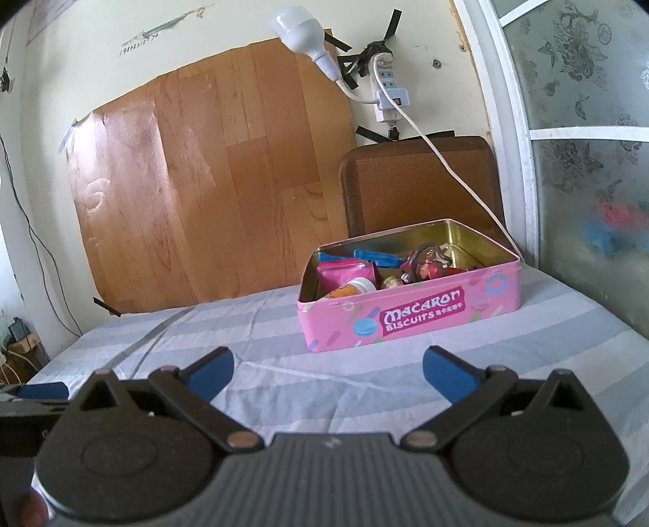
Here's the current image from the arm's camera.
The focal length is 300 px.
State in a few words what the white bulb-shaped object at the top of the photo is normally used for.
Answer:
Giving light
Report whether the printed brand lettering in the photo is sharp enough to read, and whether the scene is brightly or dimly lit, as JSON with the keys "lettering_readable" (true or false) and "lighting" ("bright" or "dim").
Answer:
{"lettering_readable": true, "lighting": "bright"}
Check if the pink tin at (410, 320) is closer to camera than the spot at pixel (120, 345). Yes or no?
Answer:
yes
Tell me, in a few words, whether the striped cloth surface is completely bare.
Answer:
No, a container is on it.
Given the spot at pixel (424, 57) and the spot at pixel (486, 250), return the one closer to the camera.
Answer:
the spot at pixel (486, 250)
Please estimate how far the spot at pixel (245, 408) lies from the pink tin at (410, 320). (in inches)
Answer:
~8.6 inches
